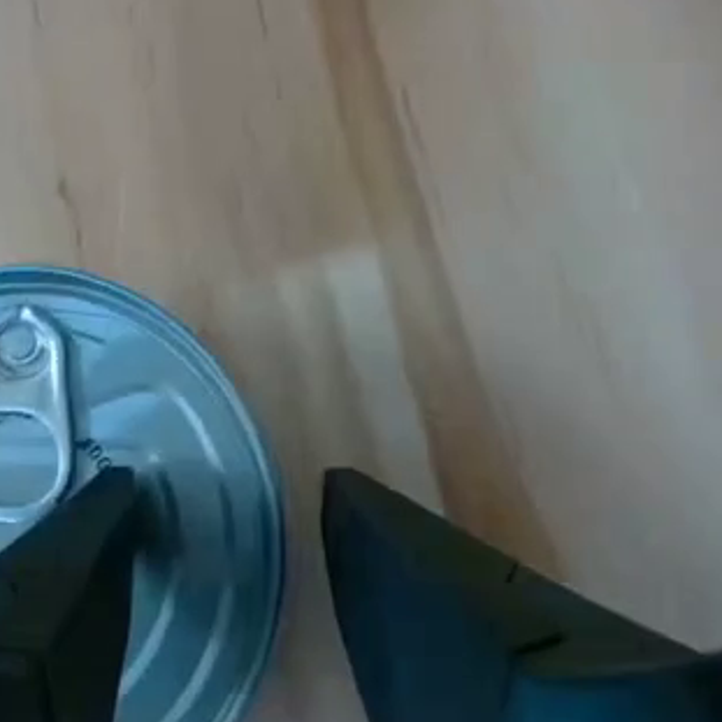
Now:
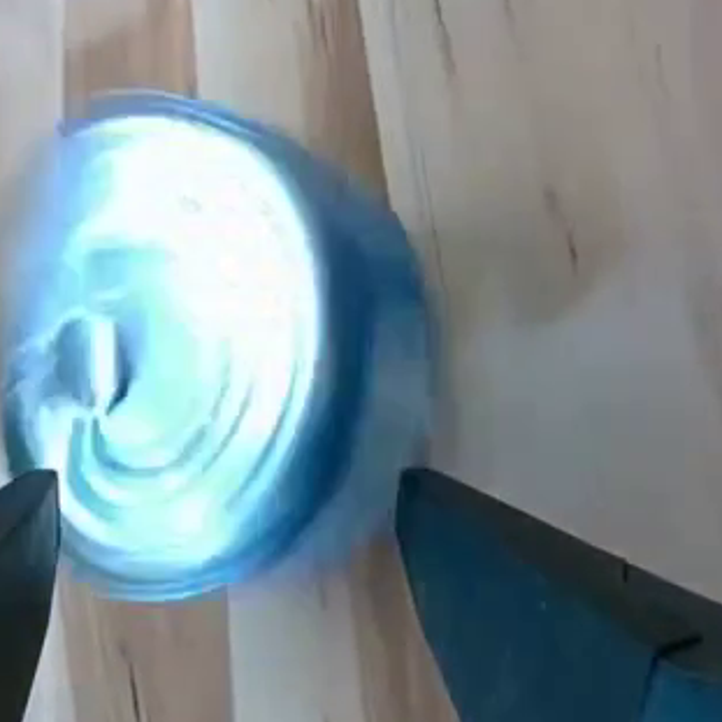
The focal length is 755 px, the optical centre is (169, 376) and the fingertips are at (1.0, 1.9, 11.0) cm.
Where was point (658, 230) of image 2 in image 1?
[144, 220]
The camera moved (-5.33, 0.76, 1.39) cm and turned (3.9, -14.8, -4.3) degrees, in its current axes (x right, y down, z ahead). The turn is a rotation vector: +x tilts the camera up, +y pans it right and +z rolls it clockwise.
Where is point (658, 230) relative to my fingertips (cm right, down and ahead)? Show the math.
Match in image 1: (144, 220)
Lens distortion: small
With the camera's turn undone = (144, 220) rotated by (-3.9, 14.8, 4.3) degrees = (351, 276)
Parallax in x = 351 - 658 = -307 px
Pixels from centre = 351 - 169 = 182 px
Depth = (focal length · move right - pixels from centre · move ahead) / parallax = (755 · (-5.33) - 182 · 1.39) / (-307) = (-4024.15 - 252.98) / (-307) = -4277.13 / (-307) = 13.9 cm
Right of the camera = (x - centre x) · depth / focal length = (658 - 169) · 13.9 / 755 = 9.0 cm
Down from the camera = (y - centre y) · depth / focal length = (230 - 376) · 13.9 / 755 = -2.7 cm
From the fingertips = (right, down, depth) - fingertips = (9.0, -2.7, 13.9) - (1.0, 1.9, 11.0) = (8.0, -4.6, 2.9) cm
Between the fingers? no
